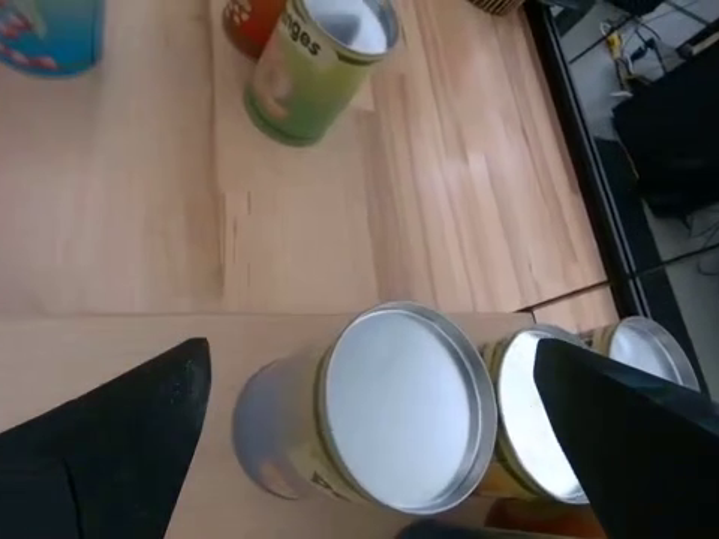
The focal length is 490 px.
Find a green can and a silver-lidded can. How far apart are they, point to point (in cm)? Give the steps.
Green can: pixel (336, 35), depth ≈ 27.0 cm
Silver-lidded can: pixel (366, 418), depth ≈ 15.2 cm
Gap in the image plane ≈ 17.8 cm
Depth gap = 27.0 - 15.2 = 11.8 cm
Distance = sqrt(gap in the image plane^2 + depth gap^2) = sqrt(17.8^2 + 11.8^2) = 21.4 cm
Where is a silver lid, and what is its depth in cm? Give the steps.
Pixel: (409, 396)
Edge pixels: (405, 510), (415, 304)
Size in the image = sqrt((415 - 405)^2 + (510 - 304)^2) = 206 px
Actual size ≈ 6.7 cm
Depth = focal length * actual size / size in the image = 490 * 6.7 / 206 = 15.9 cm
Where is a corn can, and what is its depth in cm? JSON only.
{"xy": [41, 35], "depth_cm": 25.6}
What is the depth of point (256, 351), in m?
0.242
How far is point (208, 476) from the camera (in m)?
0.213
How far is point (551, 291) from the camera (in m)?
0.435
